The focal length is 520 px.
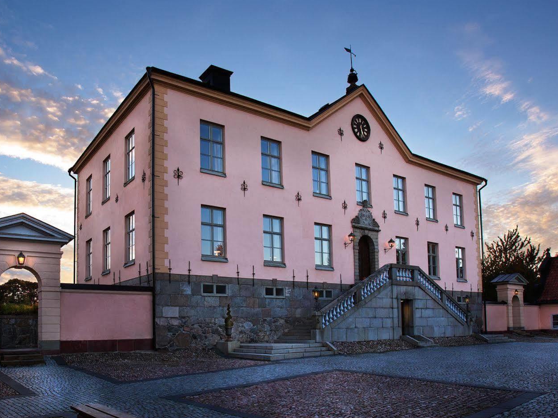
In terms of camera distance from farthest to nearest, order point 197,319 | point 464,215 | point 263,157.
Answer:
1. point 464,215
2. point 263,157
3. point 197,319

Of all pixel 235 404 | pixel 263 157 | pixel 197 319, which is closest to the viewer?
pixel 235 404

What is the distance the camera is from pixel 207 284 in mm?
19087

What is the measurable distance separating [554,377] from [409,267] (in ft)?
39.6

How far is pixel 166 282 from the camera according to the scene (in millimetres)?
18078

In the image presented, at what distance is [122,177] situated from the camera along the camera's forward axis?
21777mm

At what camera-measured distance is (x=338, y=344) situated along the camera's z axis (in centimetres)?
1945

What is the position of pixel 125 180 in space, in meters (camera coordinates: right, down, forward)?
(-6.37, -1.21, 21.33)

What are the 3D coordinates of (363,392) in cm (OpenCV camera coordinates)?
(157, 347, 993)

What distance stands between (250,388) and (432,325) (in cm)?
1596

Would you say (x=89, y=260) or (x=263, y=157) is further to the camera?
(x=89, y=260)

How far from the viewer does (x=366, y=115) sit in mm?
27171

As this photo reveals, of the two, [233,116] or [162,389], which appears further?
[233,116]

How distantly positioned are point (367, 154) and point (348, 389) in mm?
17771

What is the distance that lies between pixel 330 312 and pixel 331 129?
30.4 feet

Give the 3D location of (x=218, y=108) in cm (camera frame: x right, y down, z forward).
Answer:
(-241, -399, 2084)

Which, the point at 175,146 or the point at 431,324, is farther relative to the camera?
the point at 431,324

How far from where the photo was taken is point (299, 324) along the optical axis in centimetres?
2080

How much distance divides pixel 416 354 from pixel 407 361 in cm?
292

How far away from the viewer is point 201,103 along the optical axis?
2035cm

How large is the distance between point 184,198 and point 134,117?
169 inches

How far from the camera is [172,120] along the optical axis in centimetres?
1937

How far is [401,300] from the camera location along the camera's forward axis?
76.5 feet
